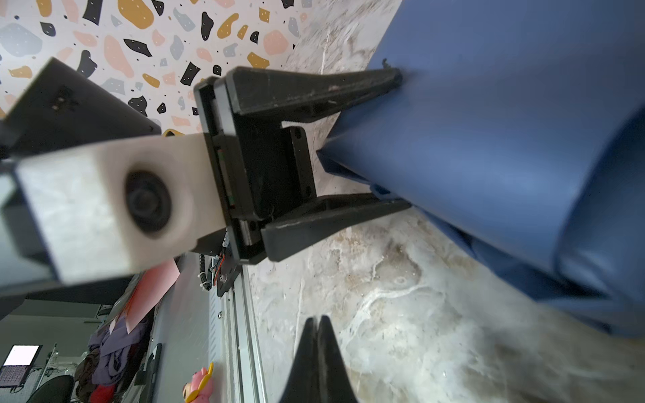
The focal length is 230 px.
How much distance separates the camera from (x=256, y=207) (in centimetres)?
12.1

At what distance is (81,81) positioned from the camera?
0.124 metres

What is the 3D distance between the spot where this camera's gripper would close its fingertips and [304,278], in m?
0.143

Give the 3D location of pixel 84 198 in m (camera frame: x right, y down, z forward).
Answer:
(-0.056, 0.000, 0.054)

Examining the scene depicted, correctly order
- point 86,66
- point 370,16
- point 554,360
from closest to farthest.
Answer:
point 554,360 < point 370,16 < point 86,66

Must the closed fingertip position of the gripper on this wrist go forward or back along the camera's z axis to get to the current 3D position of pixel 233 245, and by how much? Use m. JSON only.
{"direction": "forward", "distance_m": 0.040}

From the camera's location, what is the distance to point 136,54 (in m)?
0.504

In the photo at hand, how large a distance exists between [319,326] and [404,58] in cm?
12.1

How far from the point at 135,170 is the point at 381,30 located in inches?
12.17

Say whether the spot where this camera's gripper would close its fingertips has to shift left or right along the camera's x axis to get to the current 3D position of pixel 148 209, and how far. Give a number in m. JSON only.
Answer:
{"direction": "left", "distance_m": 0.051}

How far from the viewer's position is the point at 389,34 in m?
0.129

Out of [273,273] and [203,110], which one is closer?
[203,110]

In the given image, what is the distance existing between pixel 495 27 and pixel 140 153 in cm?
12.6

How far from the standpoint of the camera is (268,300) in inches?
10.73

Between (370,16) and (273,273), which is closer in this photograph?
(273,273)

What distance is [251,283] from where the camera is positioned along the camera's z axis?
1.052ft

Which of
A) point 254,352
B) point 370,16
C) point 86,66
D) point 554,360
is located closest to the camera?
point 554,360

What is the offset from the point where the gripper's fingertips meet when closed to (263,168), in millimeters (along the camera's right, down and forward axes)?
(-30, -67, 33)

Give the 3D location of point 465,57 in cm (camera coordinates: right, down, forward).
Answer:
(5.5, -5.0, 8.5)

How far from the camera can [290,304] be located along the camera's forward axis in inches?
9.39

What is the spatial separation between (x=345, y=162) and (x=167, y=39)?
2.023 feet

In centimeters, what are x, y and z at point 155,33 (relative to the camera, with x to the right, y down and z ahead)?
(-35.7, -34.3, 49.8)

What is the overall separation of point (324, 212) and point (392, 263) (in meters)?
0.079

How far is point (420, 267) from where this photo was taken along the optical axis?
0.149m

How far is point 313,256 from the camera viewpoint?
235 millimetres

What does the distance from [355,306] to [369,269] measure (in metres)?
0.029

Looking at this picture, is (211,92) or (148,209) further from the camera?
(211,92)
